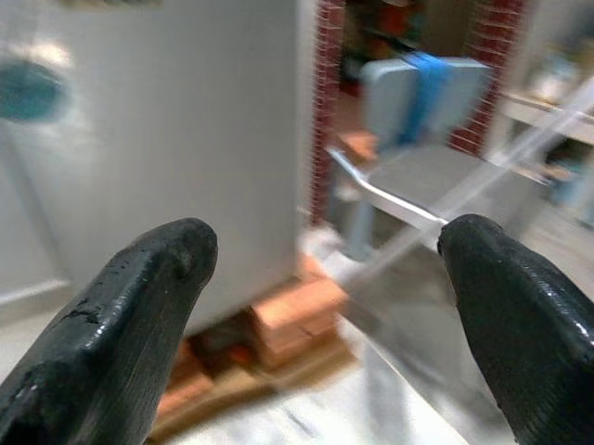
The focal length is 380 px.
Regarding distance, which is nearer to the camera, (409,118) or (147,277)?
(147,277)

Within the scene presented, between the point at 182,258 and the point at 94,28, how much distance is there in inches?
18.75

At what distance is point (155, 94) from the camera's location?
50.9 centimetres

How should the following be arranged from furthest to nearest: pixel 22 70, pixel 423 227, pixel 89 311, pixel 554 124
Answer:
pixel 423 227 > pixel 554 124 > pixel 22 70 > pixel 89 311

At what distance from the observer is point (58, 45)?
424mm

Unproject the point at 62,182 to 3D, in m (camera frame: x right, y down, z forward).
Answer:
(-0.310, -0.050, 0.495)

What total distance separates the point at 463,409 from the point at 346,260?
0.546 m

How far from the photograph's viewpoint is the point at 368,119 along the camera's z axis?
1.014 m

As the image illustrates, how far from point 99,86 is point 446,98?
868 mm

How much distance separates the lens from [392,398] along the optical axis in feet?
2.848

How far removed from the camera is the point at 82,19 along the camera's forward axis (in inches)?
16.70

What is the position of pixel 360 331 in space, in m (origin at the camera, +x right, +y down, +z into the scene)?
(0.176, 0.305, 1.017)

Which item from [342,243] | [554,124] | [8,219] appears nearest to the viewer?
[8,219]

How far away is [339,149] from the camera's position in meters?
1.348

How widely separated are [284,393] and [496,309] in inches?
35.02

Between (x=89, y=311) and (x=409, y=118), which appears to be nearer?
(x=89, y=311)

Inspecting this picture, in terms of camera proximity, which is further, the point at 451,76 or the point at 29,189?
the point at 451,76

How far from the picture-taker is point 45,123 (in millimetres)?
452

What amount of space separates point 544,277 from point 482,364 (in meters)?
0.028

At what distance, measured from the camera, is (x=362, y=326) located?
1032 mm

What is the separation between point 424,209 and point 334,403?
488 mm

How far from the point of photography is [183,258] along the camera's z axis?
7.9cm

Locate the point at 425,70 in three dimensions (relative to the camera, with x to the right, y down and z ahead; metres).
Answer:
(0.330, -0.379, 0.948)
